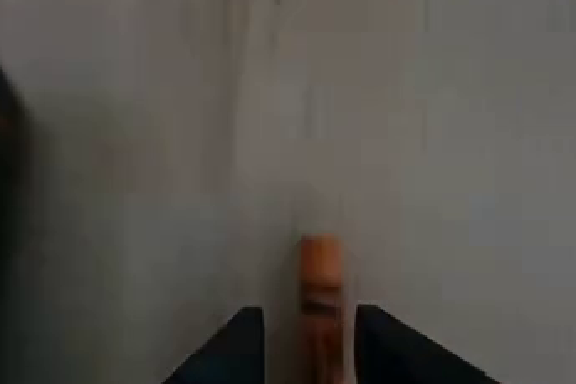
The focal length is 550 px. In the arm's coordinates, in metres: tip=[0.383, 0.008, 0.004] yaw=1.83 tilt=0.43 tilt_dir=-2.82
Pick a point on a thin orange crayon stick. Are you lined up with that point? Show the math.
Thin orange crayon stick: pixel (321, 346)
Where the gripper would land: (312, 321)
Offset right in the image ≈ 0.002 m
Offset up in the image ≈ -0.005 m
Image right, in the arm's axes = (cos(yaw), sin(yaw)) = (cos(1.83), sin(1.83)) = (-0.256, 0.967)
Image up, in the arm's axes = (-sin(yaw), cos(yaw)) = (-0.967, -0.256)
Move = offset right × image right + offset up × image up = 0.002 × (-0.256, 0.967) + (-0.005) × (-0.967, -0.256) = (0.004, 0.003) m
Goal = tip + move = (0.383, 0.008) + (0.004, 0.003) = (0.387, 0.011) m
Length of the move = √(0.004² + 0.003²) = 0.005 m
Lined up (within 0.02 m)? 0.005 < 0.02, so yes
